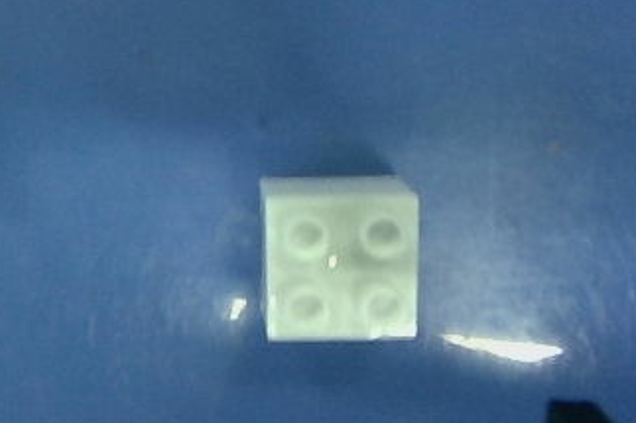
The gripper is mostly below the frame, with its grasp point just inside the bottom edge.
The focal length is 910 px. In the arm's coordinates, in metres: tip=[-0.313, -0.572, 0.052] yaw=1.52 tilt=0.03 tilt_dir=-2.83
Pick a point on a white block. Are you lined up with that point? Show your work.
White block: at (339, 233)
Going straight down, the gripper lands at: (254, 303)
Error right in the picture ≈ 0.018 m
Error up in the picture ≈ 0.022 m
Picture right, in the arm's axes = (cos(yaw), sin(yaw)) = (cos(1.52), sin(1.52)) = (0.051, 0.999)
Picture up, in the arm's axes = (-sin(yaw), cos(yaw)) = (-0.999, 0.051)
Move = error right · picture right + error up · picture up = 0.018 · (0.051, 0.999) + 0.022 · (-0.999, 0.051) = (-0.021, 0.019) m
New position = tip + move = (-0.313, -0.572) + (-0.021, 0.019) = (-0.334, -0.553) m
Distance to move = √((-0.021)² + 0.019²) = 0.028 m
Lined up (within 0.02 m)? 0.028 ≥ 0.02, so no
